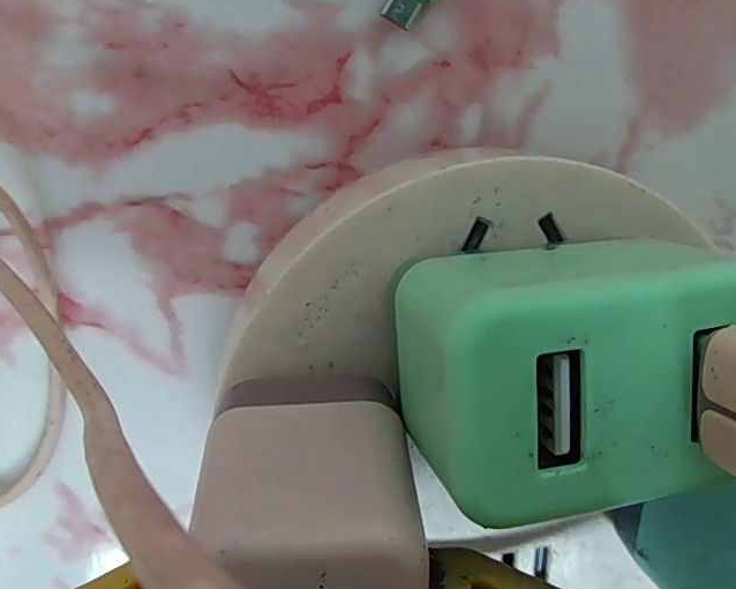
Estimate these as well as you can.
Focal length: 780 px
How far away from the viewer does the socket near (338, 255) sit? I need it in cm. Maybe 11.7 centimetres.
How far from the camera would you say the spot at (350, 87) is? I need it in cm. Around 15.0 centimetres.
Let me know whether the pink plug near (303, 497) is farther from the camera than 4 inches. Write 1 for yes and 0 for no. 0
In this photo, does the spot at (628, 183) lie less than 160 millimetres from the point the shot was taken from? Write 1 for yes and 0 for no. 1
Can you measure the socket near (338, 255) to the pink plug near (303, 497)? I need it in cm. I'd say 4.4 centimetres.
